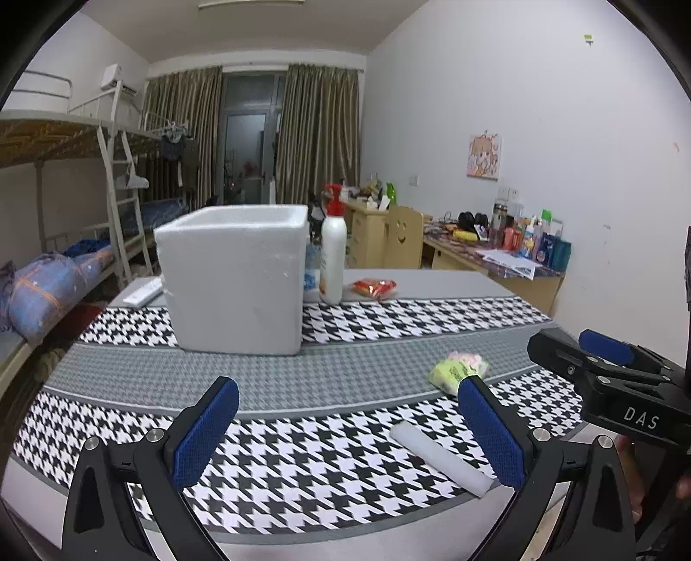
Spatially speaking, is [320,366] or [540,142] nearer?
[320,366]

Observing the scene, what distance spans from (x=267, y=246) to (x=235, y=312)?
87 millimetres

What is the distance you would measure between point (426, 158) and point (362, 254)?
1.036m

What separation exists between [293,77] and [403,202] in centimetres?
260.9

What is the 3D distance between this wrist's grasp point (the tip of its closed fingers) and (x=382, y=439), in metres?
0.134

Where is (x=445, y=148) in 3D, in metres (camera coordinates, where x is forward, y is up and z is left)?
(1.698, 1.163, -0.753)

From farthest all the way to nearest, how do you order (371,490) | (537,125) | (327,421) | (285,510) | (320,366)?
(537,125)
(320,366)
(327,421)
(371,490)
(285,510)

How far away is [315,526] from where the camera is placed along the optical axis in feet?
0.457

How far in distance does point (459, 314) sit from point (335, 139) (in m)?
3.751

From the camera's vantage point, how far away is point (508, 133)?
1104 mm

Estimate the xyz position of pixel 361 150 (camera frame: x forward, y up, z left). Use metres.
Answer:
(3.474, 2.203, -0.202)

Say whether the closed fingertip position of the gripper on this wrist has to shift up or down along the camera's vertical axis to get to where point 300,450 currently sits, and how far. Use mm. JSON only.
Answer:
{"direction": "down", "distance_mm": 96}

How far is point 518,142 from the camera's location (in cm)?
105.6

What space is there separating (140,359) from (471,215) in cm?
153.1

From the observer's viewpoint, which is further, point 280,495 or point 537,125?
point 537,125

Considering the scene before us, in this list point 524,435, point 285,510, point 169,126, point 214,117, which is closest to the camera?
point 524,435

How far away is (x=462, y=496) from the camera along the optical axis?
161 millimetres

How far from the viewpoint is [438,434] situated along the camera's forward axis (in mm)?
226

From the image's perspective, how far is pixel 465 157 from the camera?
1514 millimetres

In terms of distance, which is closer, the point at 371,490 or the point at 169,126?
the point at 371,490

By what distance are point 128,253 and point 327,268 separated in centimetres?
205.1

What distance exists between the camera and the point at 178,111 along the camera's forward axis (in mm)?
2475

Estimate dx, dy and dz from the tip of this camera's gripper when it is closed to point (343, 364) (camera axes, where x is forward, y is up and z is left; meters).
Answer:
(0.186, -0.044, 0.004)

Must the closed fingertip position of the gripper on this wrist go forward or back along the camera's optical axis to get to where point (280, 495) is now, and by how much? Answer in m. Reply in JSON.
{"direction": "forward", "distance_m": 0.029}

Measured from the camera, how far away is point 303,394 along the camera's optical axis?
26.7 centimetres

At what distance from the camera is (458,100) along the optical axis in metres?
1.420

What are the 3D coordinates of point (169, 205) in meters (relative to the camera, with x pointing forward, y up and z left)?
(2.776, 1.257, 2.343)
